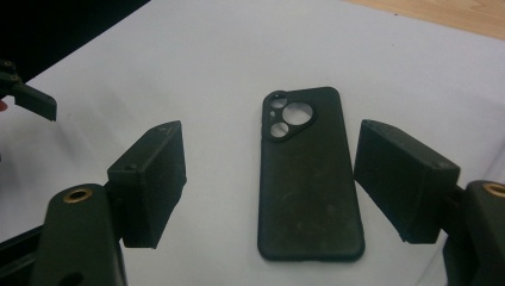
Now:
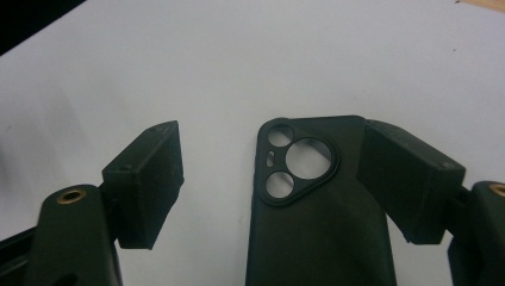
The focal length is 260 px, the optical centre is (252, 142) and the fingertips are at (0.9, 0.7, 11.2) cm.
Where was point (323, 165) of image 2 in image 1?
[306, 116]
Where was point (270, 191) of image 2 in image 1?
[273, 133]
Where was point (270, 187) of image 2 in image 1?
[273, 131]
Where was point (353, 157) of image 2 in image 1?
[327, 114]
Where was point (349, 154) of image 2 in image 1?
[325, 111]
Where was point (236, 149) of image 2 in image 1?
[247, 114]
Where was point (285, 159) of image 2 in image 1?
[282, 114]
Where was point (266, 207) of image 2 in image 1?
[270, 143]
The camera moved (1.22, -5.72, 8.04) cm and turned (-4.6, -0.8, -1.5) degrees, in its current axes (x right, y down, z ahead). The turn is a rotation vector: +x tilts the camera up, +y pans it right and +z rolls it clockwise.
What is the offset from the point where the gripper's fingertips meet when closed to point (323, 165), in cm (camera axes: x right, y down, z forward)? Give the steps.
In image 1: (306, 116)
Lens distortion: small
Corrected for the turn = (306, 116) rotated by (4.6, 0.8, 1.5) degrees = (311, 96)
Disparity in y = 96 - 165 = -69 px
Pixels from centre = 96 - 142 = -46 px
Depth = (focal length · move down - pixels from centre · move ahead) / disparity = (260 · (-5.72) - (-46) · 8.04) / (-69) = (-1487.2 - (-369.84)) / (-69) = -1117.36 / (-69) = 16.2 cm
Right of the camera = (x - centre x) · depth / focal length = (323 - 252) · 16.2 / 260 = 4.4 cm
Down from the camera = (y - centre y) · depth / focal length = (165 - 142) · 16.2 / 260 = 1.4 cm
From the fingertips = (right, down, depth) - fingertips = (4.4, 1.4, 16.2) - (0.9, 0.7, 11.2) = (3.5, 0.7, 5.0) cm
Between the fingers? no
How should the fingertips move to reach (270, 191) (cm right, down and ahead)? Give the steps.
In image 1: (273, 133)
Lens distortion: small
Corrected for the turn = (273, 133) rotated by (4.6, 0.8, 1.5) degrees = (277, 113)
Disparity in y = 113 - 191 = -78 px
Pixels from centre = 113 - 142 = -29 px
Depth = (focal length · move down - pixels from centre · move ahead) / disparity = (260 · (-5.72) - (-29) · 8.04) / (-78) = (-1487.2 - (-233.16)) / (-78) = -1254.04 / (-78) = 16.1 cm
Right of the camera = (x - centre x) · depth / focal length = (270 - 252) · 16.1 / 260 = 1.1 cm
Down from the camera = (y - centre y) · depth / focal length = (191 - 142) · 16.1 / 260 = 3.0 cm
From the fingertips = (right, down, depth) - fingertips = (1.1, 3.0, 16.1) - (0.9, 0.7, 11.2) = (0.2, 2.3, 4.9) cm
Between the fingers? no
